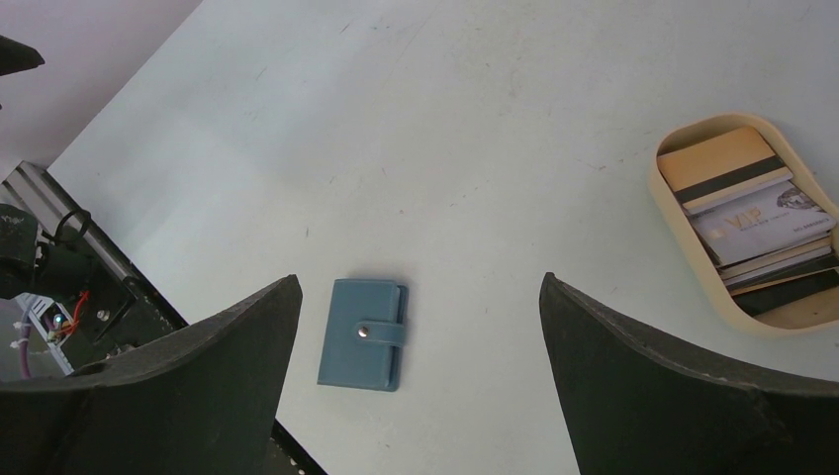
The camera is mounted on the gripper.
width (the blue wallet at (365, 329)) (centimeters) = 7.9
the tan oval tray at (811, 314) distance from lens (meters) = 0.330
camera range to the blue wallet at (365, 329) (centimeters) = 40.7
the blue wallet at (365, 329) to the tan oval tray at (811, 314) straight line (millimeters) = 368
